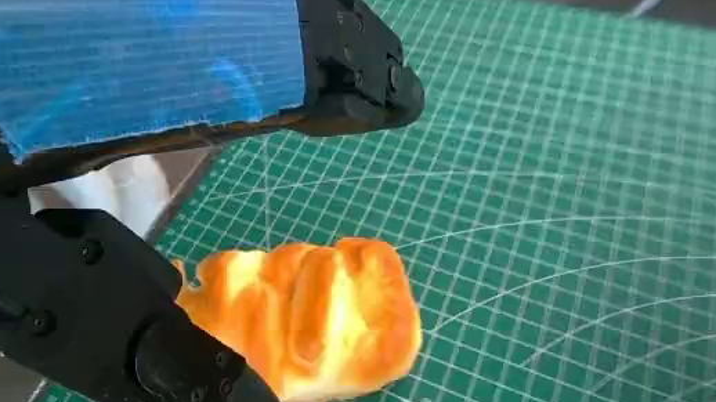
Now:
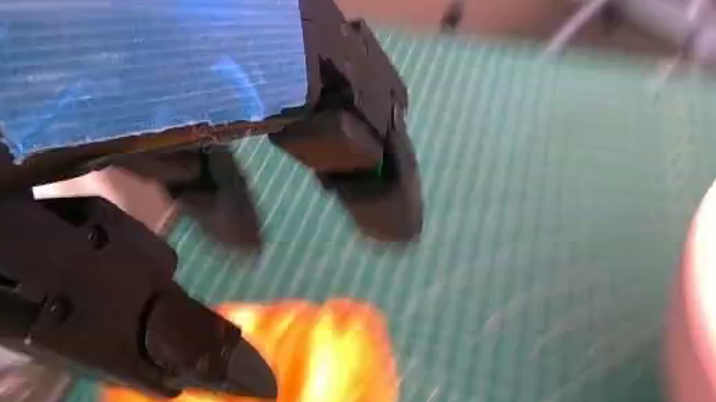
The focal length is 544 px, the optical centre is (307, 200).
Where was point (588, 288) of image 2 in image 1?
[661, 309]
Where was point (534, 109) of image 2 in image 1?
[611, 81]
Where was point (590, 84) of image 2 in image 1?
[687, 52]
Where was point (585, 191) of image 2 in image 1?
[668, 185]
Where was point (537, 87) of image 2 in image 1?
[617, 54]
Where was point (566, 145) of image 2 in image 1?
[648, 127]
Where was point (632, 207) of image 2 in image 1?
out of view
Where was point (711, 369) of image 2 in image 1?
out of view
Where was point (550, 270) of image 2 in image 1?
[615, 282]
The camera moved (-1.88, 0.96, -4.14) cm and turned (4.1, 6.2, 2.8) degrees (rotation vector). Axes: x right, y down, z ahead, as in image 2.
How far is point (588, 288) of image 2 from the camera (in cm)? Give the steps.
In image 1: (661, 309)
Lens distortion: small
With the camera's turn undone = (661, 309) rotated by (-4.1, -6.2, -2.8) degrees = (592, 327)
Parallax in y = 327 - 288 = 39 px
Pixels from centre = 327 - 200 = 127 px
Depth = (focal length * move down - pixels from centre * move ahead) / parallax = (544 * 0.96 - 127 * (-4.14)) / 39 = (522.24 - (-525.78)) / 39 = 1048.02 / 39 = 26.9 cm
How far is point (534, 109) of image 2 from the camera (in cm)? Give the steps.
In image 1: (611, 81)
Lens distortion: small
With the camera's turn undone = (611, 81) rotated by (-4.1, -6.2, -2.8) degrees = (530, 114)
Parallax in y = 114 - 109 = 5 px, too small to triangulate
Estimated depth: about 34.9 cm
